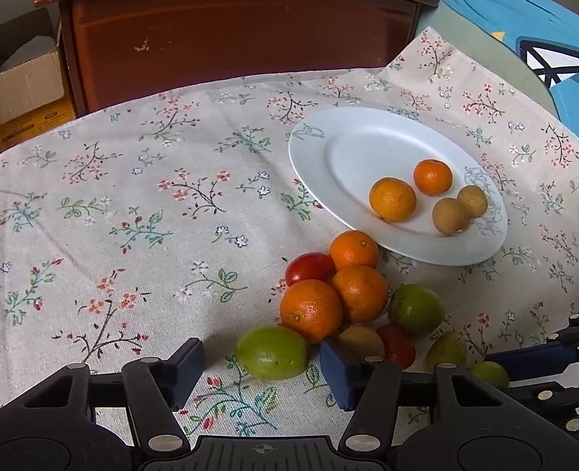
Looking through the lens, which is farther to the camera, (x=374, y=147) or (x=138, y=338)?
(x=374, y=147)

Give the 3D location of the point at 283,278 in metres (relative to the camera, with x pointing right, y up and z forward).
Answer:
(-0.004, -0.025, 0.199)

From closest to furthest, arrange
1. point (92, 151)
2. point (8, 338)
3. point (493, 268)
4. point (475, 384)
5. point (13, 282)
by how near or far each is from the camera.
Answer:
1. point (475, 384)
2. point (8, 338)
3. point (13, 282)
4. point (493, 268)
5. point (92, 151)

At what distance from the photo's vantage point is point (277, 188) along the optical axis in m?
0.25

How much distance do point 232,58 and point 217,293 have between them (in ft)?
0.89

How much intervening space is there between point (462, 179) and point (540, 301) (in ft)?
0.46

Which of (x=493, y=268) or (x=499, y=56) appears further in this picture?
(x=499, y=56)

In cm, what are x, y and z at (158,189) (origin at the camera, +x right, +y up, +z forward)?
(-9.7, 3.5, 23.8)

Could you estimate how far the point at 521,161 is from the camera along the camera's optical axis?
13.66 inches

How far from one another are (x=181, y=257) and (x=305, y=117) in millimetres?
208

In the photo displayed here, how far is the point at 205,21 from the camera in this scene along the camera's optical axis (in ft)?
0.92

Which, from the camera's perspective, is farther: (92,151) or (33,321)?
(92,151)

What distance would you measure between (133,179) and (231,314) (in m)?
0.14

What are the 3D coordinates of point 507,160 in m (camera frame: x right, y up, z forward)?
(0.280, 0.100, 0.359)

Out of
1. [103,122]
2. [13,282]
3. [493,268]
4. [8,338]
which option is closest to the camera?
[8,338]

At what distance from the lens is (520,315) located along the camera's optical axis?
0.671ft

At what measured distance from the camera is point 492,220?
25.4 centimetres

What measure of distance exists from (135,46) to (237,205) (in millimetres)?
199

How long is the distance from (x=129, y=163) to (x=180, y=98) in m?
0.11

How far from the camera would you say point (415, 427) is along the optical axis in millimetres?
144

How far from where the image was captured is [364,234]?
204mm

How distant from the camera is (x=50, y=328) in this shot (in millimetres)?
151

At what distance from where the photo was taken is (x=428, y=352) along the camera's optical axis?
0.18 m
